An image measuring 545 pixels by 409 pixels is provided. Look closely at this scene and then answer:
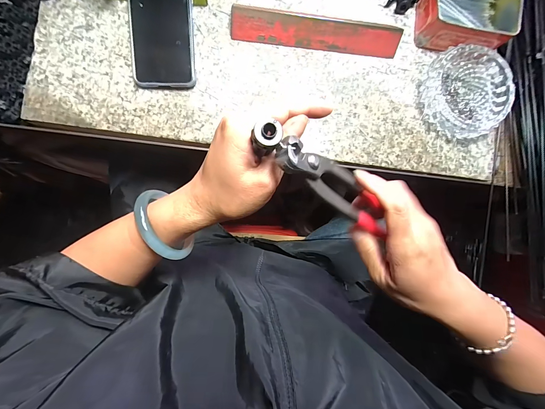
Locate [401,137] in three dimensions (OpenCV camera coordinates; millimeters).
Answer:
(184, -96, 367)

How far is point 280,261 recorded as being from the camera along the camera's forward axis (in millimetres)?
424

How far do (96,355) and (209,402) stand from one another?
0.09m

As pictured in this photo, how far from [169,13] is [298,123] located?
26.4cm

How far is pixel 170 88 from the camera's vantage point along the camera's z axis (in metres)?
0.33

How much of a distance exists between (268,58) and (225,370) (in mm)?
366

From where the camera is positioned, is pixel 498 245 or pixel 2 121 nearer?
pixel 2 121

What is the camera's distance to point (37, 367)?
181 mm

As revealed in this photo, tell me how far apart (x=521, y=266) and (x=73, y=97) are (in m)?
0.65

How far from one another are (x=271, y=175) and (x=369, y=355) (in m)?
0.21

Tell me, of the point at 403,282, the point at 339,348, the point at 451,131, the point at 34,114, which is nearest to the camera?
the point at 403,282

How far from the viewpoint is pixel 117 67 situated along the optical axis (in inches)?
12.93

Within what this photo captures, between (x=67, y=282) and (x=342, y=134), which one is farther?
(x=342, y=134)

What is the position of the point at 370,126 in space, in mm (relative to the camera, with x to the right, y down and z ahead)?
(139, -110, 363)

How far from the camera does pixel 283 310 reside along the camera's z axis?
299 millimetres

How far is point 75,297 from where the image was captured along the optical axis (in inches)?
8.85

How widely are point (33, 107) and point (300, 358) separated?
417mm

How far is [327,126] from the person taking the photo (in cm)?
35.3

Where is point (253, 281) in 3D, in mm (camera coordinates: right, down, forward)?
(-27, 112, 372)

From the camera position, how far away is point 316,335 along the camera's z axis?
0.882 feet

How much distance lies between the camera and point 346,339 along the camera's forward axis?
0.875 feet

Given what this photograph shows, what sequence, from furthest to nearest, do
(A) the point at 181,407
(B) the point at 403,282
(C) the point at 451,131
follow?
(C) the point at 451,131, (B) the point at 403,282, (A) the point at 181,407
